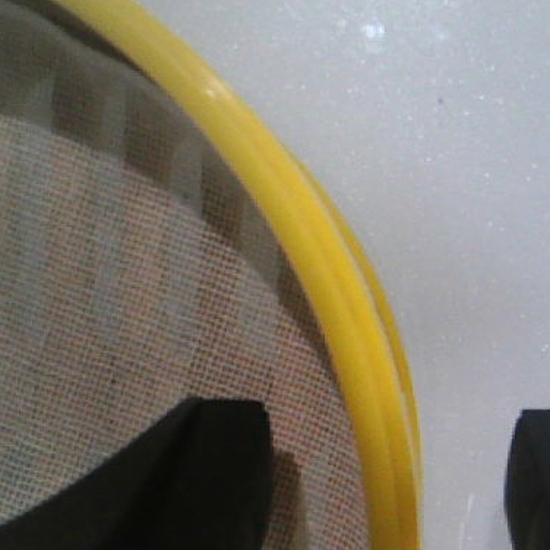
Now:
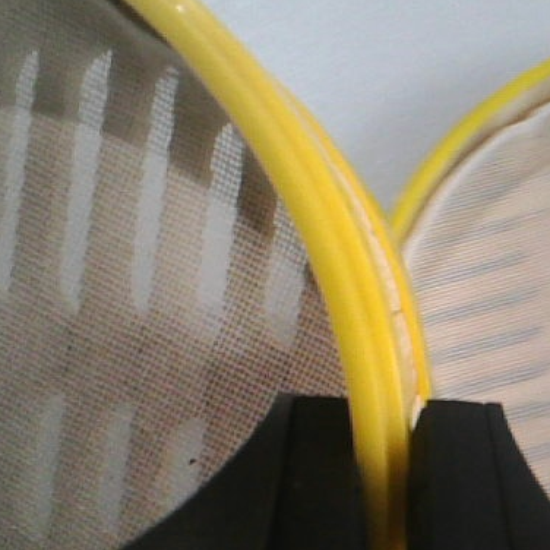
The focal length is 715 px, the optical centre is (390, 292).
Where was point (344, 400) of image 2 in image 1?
moved
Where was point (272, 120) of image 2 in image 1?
moved
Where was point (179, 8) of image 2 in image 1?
moved
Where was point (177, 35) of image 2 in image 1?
moved
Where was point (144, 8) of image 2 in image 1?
moved
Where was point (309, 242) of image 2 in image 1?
moved
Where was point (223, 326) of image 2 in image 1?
moved
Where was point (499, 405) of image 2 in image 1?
on the gripper
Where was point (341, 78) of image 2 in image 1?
out of view
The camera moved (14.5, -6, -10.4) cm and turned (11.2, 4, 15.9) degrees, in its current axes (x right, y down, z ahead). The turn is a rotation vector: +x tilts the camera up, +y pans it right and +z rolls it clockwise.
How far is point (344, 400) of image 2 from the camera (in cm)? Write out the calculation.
In image 1: it moved, so can't triangulate
Estimated depth: about 11.3 cm
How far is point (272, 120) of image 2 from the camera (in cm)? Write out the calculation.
In image 1: it moved, so can't triangulate
Estimated depth: about 10.6 cm
